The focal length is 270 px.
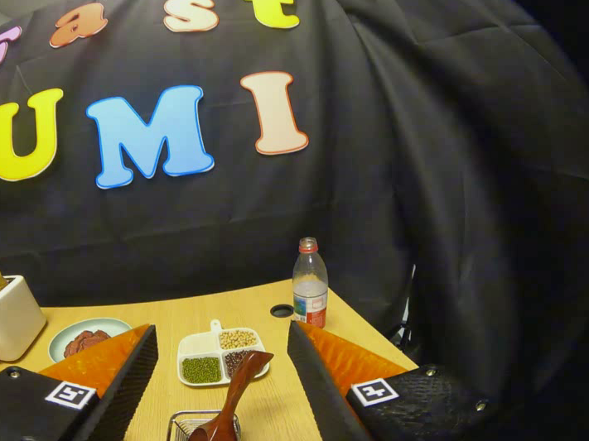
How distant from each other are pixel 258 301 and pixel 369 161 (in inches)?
21.16

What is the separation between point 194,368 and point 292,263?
0.511 metres

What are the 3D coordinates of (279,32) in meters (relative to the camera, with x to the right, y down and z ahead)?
(0.007, -0.721, 0.698)

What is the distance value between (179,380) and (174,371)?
26mm

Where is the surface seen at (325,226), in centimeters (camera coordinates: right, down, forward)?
(10.0, 2.1, 83.5)

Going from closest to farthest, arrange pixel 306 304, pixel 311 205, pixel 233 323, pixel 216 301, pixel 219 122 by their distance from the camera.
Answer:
1. pixel 306 304
2. pixel 233 323
3. pixel 216 301
4. pixel 219 122
5. pixel 311 205

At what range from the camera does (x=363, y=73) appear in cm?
71.4

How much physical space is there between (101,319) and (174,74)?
79.6 centimetres

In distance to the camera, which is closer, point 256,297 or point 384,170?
point 256,297

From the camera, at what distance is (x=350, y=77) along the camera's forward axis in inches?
28.55

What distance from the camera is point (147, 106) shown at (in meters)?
0.613

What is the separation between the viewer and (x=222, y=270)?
77.2 cm

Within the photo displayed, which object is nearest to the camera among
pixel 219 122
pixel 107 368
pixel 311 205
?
pixel 107 368

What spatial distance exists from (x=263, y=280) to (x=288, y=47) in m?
0.872

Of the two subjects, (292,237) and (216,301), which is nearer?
(216,301)

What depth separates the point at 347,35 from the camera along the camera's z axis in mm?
697

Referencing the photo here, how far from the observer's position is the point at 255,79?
694 mm

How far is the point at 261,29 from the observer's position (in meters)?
0.677

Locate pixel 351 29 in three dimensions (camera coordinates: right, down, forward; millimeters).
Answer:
(268, -738, 689)

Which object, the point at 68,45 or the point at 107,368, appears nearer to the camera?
the point at 107,368

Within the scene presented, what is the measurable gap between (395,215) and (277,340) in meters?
0.514

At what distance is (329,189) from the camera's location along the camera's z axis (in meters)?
0.812

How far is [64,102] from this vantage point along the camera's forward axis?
1.639ft
